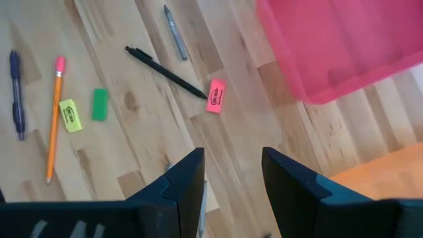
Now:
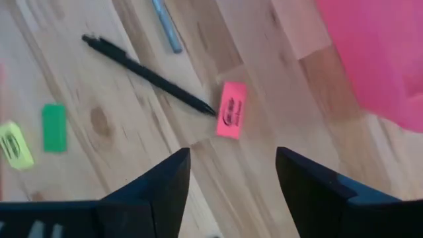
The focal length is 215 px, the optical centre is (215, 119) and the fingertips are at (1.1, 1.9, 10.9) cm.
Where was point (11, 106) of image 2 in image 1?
[71, 88]
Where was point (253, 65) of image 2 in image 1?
[230, 69]
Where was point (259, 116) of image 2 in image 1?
[233, 100]
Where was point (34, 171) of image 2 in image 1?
[82, 133]
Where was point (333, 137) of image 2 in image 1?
[277, 115]
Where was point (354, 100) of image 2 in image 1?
[289, 93]
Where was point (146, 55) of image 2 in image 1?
[165, 60]
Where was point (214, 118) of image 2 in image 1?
[205, 100]
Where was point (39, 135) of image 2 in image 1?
[88, 108]
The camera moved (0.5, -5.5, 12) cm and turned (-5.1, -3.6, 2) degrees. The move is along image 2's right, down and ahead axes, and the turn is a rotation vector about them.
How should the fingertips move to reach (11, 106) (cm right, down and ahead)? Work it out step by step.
Match in image 1: (71, 88)
Lens distortion: small
Corrected for the turn = (71, 88) rotated by (5.1, 3.6, -2) degrees = (86, 75)
Parallax in x = 86 - 11 = 75 px
Pixels from centre = 86 - 215 = -129 px
Depth = (focal length * move right - pixels from centre * move ahead) / parallax = (215 * 0.5 - (-129) * 12) / 75 = (107.5 - (-1548)) / 75 = 1655.5 / 75 = 22.1 cm
Right of the camera ~ -21.3 cm
Down from the camera ~ -1.3 cm
From the fingertips = (right, down, depth) - fingertips = (-21.3, -1.3, 22.1) - (1.1, 1.9, 10.9) = (-22.4, -3.2, 11.2) cm
Between the fingers? no
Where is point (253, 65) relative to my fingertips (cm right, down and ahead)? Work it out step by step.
Match in image 1: (230, 69)
Lens distortion: small, but there's too little parallax to triangulate reliably
Depth ~ 19.3 cm
Right of the camera = (x - centre x) * depth / focal length = (253 - 215) * 19.3 / 215 = 3.4 cm
Down from the camera = (y - centre y) * depth / focal length = (65 - 119) * 19.3 / 215 = -4.8 cm
From the fingertips = (right, down, depth) - fingertips = (3.4, -4.8, 19.3) - (1.1, 1.9, 10.9) = (2.3, -6.7, 8.4) cm
Between the fingers? no
